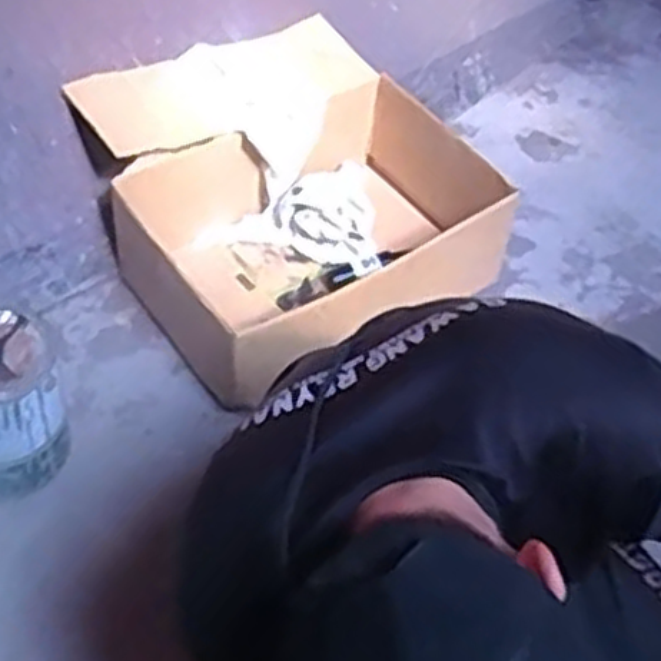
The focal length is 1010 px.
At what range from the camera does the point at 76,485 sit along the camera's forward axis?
137.5 cm

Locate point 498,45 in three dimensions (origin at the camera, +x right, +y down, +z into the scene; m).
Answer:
(0.312, -0.529, 1.843)

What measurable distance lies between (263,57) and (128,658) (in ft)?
2.940

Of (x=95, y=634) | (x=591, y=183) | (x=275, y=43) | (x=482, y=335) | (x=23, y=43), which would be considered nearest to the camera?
(x=482, y=335)

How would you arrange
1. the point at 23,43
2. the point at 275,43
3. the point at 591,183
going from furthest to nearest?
the point at 591,183, the point at 275,43, the point at 23,43

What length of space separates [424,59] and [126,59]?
56.0 centimetres

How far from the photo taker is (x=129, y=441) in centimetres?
141.2

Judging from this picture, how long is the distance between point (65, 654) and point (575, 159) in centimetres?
117.4

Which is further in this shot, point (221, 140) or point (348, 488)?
point (221, 140)

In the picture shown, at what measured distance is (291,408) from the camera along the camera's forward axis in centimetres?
79.6

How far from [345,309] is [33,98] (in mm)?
539

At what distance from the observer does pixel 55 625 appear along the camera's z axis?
4.076ft

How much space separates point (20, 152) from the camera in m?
1.426

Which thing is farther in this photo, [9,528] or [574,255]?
[574,255]

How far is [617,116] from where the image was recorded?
1.882m

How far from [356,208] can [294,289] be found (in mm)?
163

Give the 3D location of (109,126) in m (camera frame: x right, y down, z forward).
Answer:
(-0.318, -0.293, 1.432)

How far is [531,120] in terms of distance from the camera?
6.191 ft

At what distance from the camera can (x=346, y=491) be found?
67.3 centimetres

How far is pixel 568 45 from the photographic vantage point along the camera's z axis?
1968 mm

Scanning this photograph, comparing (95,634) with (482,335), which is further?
(95,634)

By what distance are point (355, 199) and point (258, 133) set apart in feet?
0.622

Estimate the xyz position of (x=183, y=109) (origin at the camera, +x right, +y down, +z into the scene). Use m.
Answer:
(-0.222, -0.335, 1.506)
